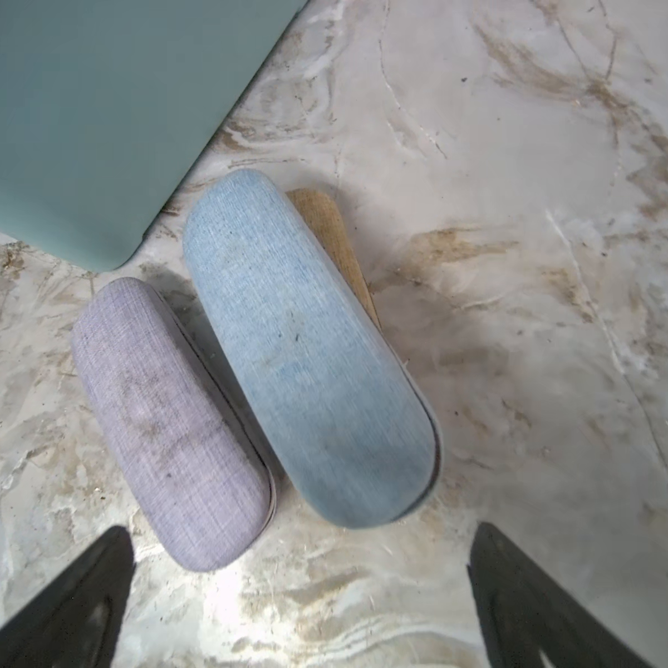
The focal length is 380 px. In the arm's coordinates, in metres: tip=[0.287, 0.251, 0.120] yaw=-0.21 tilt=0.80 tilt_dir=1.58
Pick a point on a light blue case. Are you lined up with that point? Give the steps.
Light blue case: pixel (337, 402)
Spot straight below the gripper: (331, 519)
Gap right in the image: about 0.004 m
Gap up in the image: about 0.038 m
Image right, in the arm's axes = (cos(yaw), sin(yaw)) = (cos(-0.21), sin(-0.21)) = (0.978, -0.208)
Image up, in the arm's axes = (-sin(yaw), cos(yaw)) = (0.208, 0.978)
Move = gap right * image right + gap up * image up = 0.004 * (0.978, -0.208) + 0.038 * (0.208, 0.978) = (0.012, 0.036) m
New position = tip + move = (0.287, 0.251) + (0.012, 0.036) = (0.299, 0.287) m
Distance to move = sqrt(0.012^2 + 0.036^2) = 0.038 m
Lined up (within 0.02 m)? 0.038 >= 0.02, so no
